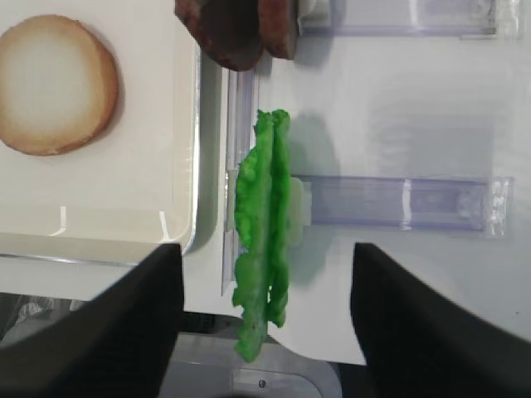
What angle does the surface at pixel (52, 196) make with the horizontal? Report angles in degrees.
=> Roughly 2°
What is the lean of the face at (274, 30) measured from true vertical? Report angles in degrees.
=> Roughly 38°
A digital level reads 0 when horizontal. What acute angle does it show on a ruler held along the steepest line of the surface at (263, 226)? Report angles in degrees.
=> Roughly 81°
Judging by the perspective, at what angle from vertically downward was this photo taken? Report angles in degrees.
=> Roughly 10°
